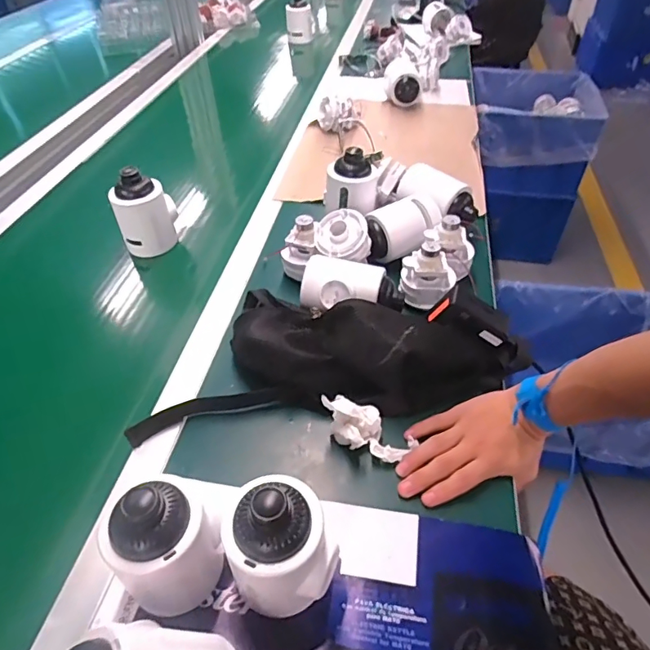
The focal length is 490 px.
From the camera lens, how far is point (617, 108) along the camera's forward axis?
6.422 feet

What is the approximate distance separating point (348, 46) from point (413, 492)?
1374 millimetres

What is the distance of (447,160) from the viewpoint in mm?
918

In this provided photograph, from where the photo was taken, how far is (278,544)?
1.111 ft

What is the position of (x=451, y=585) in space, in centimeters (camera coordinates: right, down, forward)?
(10.6, 21.8, 40.8)

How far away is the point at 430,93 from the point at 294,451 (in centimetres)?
96.3

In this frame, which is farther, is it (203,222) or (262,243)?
(203,222)

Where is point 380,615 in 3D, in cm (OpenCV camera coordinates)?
(4.5, 23.6, 39.6)

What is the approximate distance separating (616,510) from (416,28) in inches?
57.51

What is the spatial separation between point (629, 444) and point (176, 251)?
1131 mm

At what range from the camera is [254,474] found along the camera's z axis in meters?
0.500

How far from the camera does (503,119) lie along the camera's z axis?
1486mm

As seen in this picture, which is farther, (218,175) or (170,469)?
(218,175)

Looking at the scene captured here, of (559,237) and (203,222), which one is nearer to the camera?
(559,237)

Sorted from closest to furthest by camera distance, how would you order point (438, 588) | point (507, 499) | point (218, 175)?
point (438, 588) → point (507, 499) → point (218, 175)

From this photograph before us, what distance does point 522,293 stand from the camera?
1.387 metres

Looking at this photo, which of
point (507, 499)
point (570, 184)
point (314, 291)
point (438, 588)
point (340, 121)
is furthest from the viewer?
point (570, 184)

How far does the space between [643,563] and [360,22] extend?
167.4 cm

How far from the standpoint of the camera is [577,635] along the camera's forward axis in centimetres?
51.6

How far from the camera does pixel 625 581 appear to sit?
43.81 inches

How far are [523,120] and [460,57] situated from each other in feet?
1.006

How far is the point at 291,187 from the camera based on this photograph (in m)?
0.869

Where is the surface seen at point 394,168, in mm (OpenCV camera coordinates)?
(112, -251, 784)
